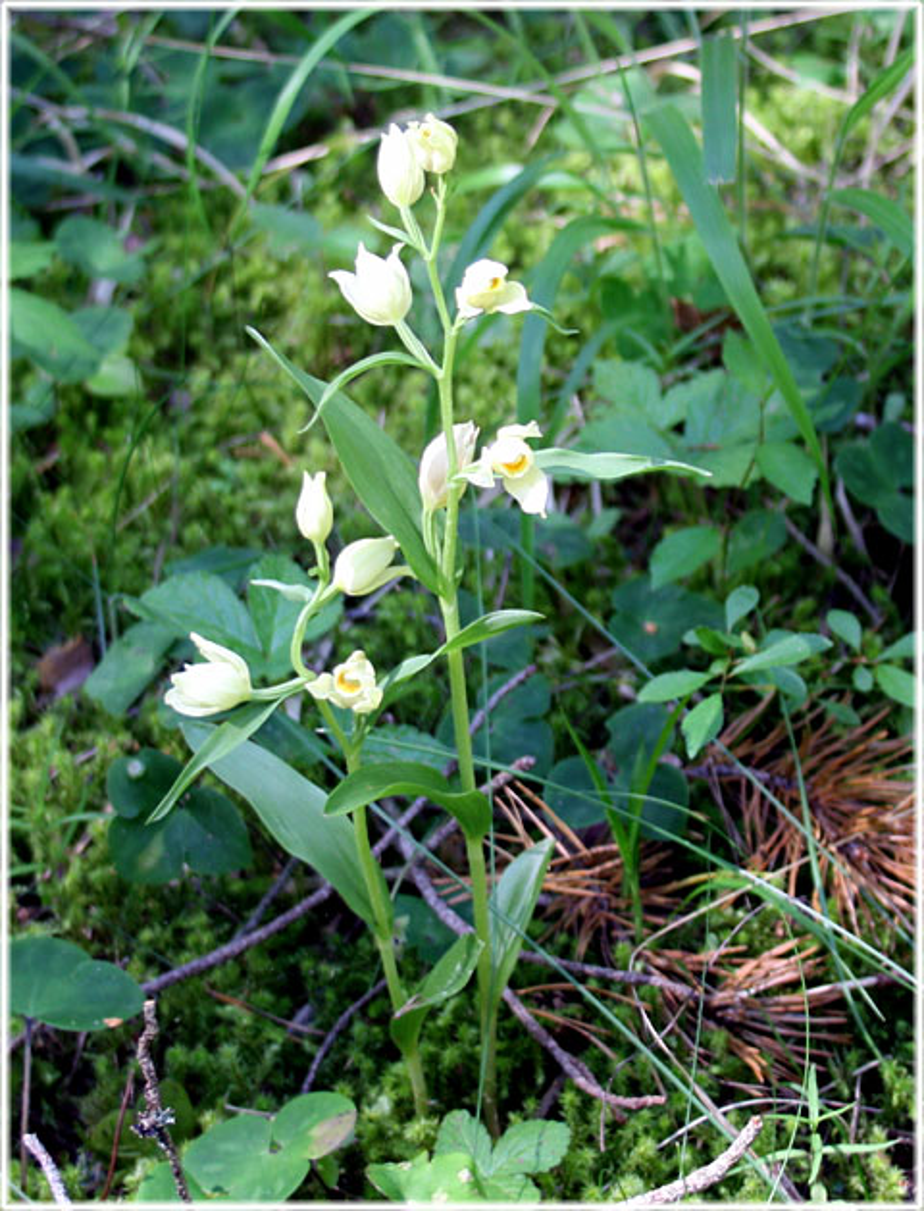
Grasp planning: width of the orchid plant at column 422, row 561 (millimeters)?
127
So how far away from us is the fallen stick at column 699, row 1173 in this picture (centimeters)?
42.5
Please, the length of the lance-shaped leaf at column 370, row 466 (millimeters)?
80
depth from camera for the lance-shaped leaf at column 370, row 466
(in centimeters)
43.0
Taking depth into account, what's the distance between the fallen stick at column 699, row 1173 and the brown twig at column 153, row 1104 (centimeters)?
13.4
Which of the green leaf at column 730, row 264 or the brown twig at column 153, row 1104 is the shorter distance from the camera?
brown twig
